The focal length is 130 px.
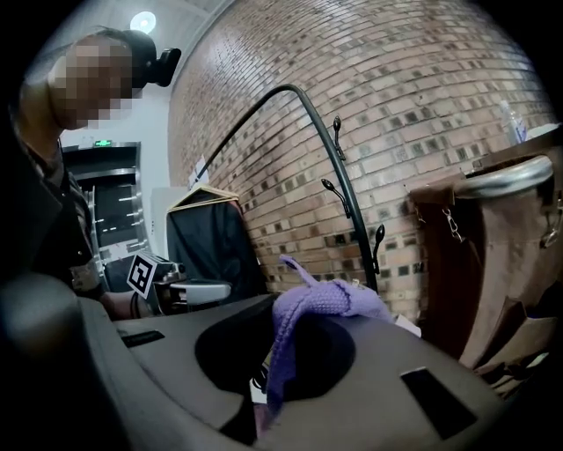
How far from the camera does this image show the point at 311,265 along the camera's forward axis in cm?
64.7

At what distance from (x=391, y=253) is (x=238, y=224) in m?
0.800

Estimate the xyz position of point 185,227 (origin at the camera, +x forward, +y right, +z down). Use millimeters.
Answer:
(684, -564, 13)

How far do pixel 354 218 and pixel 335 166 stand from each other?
0.428 ft

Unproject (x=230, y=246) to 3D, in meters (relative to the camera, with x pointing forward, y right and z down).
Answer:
(0.763, -0.306, 0.124)

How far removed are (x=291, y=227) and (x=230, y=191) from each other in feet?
1.787

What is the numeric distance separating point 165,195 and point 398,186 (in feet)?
6.352

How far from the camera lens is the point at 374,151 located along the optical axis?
1.309 ft

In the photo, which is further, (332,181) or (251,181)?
(251,181)

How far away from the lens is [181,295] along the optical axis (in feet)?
0.565

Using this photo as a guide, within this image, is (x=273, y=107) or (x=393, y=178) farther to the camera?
(x=273, y=107)

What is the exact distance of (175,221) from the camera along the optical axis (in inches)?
26.25

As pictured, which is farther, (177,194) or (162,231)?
(177,194)

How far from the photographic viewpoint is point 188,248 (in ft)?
2.163

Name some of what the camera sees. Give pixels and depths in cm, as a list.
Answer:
- black garment (208, 242): 71.8 cm

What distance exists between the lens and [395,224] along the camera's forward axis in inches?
15.99

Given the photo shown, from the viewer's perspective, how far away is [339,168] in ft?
0.945

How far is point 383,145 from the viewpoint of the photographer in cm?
37.6
